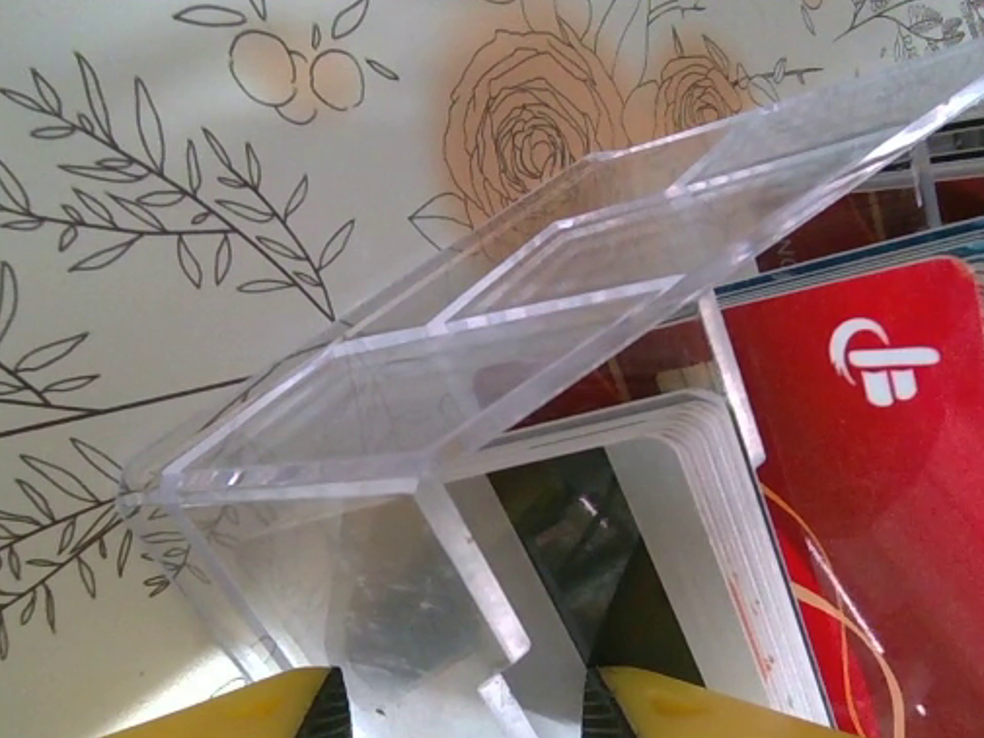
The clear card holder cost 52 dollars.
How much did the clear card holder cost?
The clear card holder cost 52 dollars.

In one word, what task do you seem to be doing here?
Grasping

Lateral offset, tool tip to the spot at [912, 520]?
right: 5.1 centimeters

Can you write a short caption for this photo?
A gripper reaches toward a clear plastic holder filled with cards on a floral-patterned surface.

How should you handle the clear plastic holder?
Grip it gently and keep it level so that nothing slides out and the plastic doesn't crack or get scratched.

